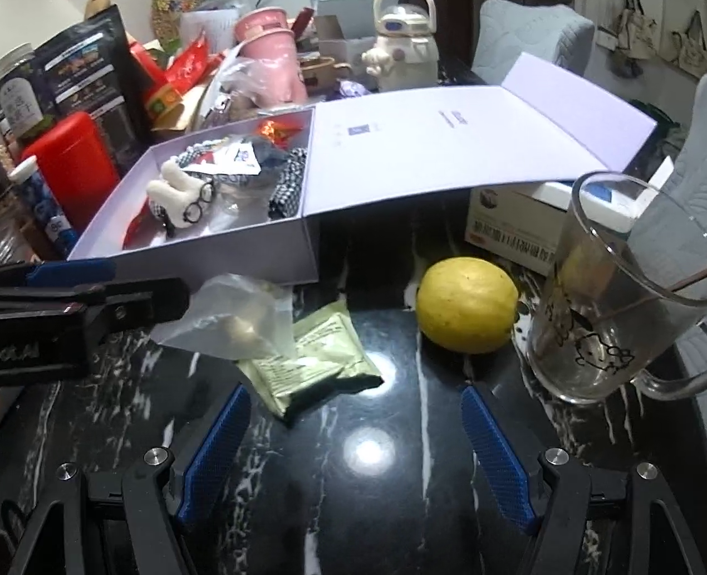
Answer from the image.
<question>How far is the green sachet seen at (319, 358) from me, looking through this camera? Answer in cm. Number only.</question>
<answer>19.4</answer>
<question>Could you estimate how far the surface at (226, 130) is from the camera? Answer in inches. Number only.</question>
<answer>14.2</answer>
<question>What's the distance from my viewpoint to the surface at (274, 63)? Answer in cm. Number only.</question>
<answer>37.3</answer>
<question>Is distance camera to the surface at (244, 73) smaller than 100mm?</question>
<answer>no</answer>
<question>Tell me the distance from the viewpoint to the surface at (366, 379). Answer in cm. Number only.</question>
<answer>19.7</answer>
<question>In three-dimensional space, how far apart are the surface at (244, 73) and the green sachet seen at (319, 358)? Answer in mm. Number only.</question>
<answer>350</answer>
